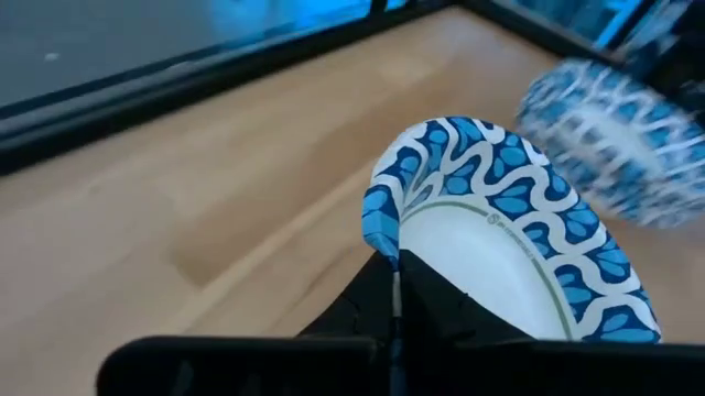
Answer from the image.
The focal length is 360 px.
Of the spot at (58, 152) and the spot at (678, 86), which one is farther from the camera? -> The spot at (678, 86)
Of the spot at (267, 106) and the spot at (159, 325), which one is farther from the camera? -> The spot at (267, 106)
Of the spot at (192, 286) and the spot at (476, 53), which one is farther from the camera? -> The spot at (476, 53)
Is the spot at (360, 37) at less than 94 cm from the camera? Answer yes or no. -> Yes
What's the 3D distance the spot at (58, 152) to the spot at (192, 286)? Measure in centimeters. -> 14.0 cm
